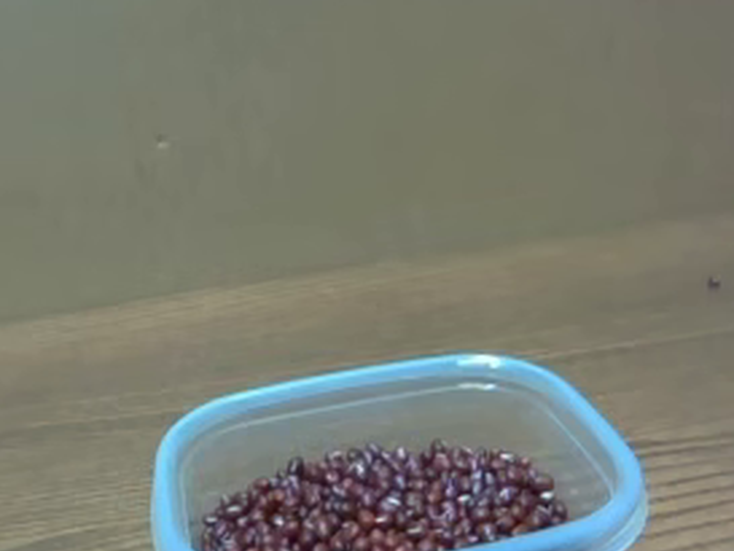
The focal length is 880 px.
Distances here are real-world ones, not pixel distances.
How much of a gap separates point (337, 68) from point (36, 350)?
0.27m

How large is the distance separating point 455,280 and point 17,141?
1.013 ft

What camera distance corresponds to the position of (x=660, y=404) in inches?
18.26

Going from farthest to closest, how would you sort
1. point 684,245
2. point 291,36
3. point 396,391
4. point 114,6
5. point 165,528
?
point 684,245, point 291,36, point 114,6, point 396,391, point 165,528

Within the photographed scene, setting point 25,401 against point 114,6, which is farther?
point 114,6

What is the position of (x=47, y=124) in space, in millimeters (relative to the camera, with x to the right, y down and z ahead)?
(-211, -100, 554)

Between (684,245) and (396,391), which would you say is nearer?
(396,391)

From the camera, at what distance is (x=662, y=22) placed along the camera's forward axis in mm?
637

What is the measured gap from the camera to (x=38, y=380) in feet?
1.69

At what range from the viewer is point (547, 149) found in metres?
0.65

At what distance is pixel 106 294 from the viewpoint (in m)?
0.61

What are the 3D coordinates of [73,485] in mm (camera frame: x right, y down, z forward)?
(-146, 105, 416)

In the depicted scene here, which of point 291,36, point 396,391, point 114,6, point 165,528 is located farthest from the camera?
point 291,36

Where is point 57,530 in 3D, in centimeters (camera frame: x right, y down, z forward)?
(-14.4, 12.0, 38.5)

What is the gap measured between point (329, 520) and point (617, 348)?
0.840 feet

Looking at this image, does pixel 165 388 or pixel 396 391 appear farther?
pixel 165 388

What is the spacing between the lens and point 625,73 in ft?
2.12

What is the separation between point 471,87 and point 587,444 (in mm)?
351

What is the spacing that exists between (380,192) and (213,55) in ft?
0.50

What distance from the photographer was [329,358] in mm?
523

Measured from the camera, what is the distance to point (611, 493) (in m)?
0.30

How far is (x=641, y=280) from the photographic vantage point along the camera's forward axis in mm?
596

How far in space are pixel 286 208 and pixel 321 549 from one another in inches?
13.74
